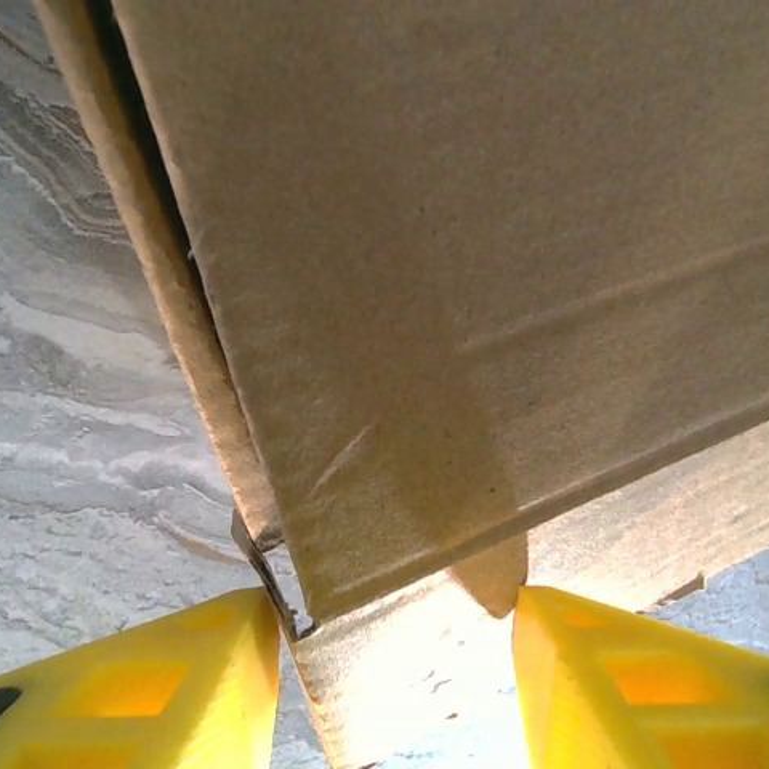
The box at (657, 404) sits 0.051 metres from the gripper's fingertips.
